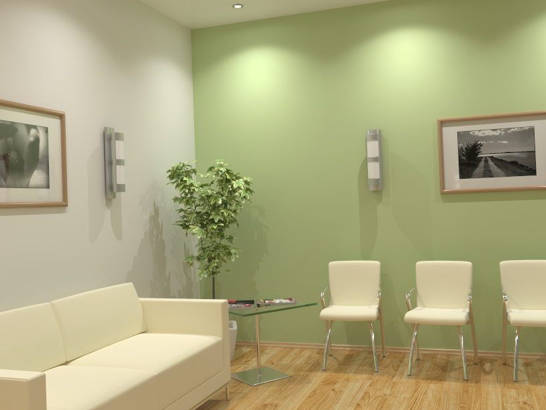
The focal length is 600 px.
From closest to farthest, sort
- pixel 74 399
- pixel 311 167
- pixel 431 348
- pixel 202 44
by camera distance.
pixel 74 399 → pixel 431 348 → pixel 311 167 → pixel 202 44

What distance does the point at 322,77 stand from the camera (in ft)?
19.3

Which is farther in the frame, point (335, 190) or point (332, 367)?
point (335, 190)

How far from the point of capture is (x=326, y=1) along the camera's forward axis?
18.4 ft

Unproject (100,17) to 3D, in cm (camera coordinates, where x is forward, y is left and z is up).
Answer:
(485, 141, 153)

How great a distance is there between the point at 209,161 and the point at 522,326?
3.42 meters

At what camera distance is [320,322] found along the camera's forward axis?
5916 millimetres

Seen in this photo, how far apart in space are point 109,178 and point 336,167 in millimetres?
2191

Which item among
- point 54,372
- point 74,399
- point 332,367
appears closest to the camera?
point 74,399

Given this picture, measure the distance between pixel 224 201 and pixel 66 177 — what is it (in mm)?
1877

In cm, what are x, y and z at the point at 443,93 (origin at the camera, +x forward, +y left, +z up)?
(549, -158, 104)

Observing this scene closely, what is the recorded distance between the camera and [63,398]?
2983mm

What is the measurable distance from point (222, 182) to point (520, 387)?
9.97 ft

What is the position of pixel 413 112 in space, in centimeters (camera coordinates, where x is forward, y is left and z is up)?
(558, -132, 87)

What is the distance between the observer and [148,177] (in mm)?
5462

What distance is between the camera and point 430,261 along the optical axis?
5.38m

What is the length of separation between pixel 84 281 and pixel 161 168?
1.50m

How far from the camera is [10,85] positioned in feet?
12.8

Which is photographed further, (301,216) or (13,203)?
(301,216)

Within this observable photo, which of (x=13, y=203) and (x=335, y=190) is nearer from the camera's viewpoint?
(x=13, y=203)

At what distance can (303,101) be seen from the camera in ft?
19.5

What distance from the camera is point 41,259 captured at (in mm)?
4140

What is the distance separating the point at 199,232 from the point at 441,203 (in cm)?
225
